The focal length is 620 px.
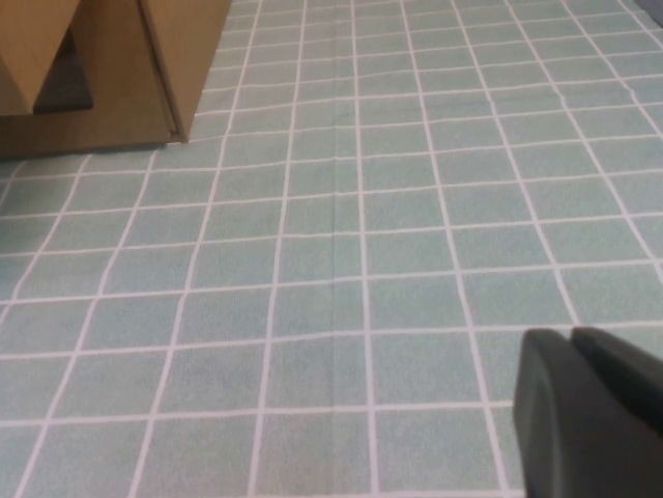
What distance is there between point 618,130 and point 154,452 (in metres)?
0.337

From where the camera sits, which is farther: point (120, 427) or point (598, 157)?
point (598, 157)

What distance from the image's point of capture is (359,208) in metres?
0.370

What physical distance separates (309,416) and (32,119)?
0.989 ft

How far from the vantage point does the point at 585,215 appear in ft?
1.129

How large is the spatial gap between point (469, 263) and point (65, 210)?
252 millimetres

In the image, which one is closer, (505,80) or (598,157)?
(598,157)

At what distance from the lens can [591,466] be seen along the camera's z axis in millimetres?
68

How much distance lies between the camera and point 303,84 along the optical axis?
0.496 metres

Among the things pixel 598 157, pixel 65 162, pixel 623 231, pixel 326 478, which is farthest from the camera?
pixel 65 162

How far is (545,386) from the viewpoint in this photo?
0.099m

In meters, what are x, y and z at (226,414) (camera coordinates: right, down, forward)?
(-0.042, 0.068, 0.270)

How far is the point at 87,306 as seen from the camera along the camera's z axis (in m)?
0.330

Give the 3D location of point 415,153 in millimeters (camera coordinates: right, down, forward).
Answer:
(60, -67, 407)

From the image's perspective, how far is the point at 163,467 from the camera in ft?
0.834

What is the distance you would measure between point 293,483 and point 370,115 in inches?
11.14

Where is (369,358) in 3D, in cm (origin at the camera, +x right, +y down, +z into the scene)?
(2.1, 4.7, 28.5)

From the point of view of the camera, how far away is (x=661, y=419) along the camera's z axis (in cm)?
8.1

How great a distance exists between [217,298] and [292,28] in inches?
13.72

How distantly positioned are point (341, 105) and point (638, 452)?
417 mm

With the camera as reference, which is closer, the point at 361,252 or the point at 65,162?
the point at 361,252

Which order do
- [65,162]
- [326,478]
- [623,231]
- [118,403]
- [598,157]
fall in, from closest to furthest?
[326,478], [118,403], [623,231], [598,157], [65,162]

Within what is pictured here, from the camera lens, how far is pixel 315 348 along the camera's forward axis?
292 mm
